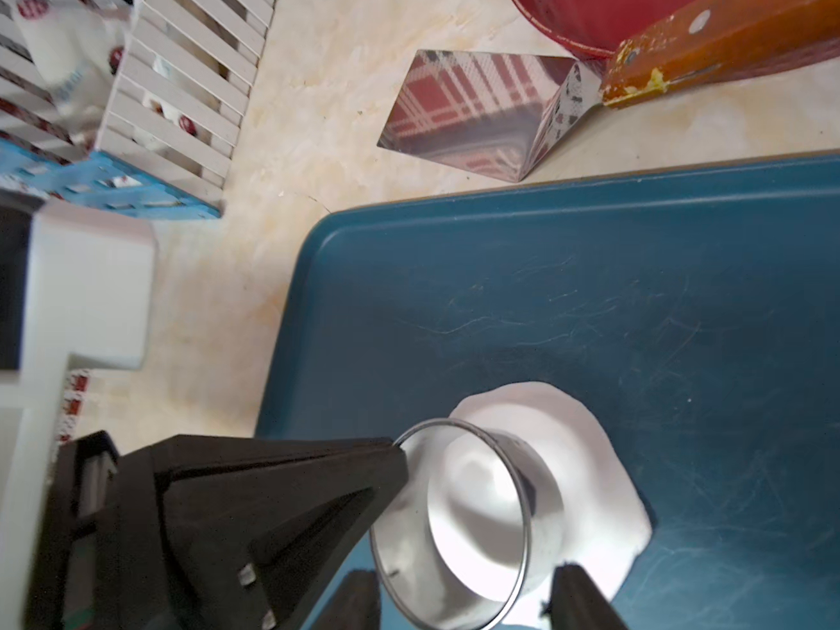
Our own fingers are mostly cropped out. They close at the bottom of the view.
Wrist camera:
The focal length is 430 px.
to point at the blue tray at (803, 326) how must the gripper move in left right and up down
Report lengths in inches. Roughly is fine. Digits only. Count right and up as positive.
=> (+5, +1)
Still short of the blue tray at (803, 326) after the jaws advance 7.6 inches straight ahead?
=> Nope.
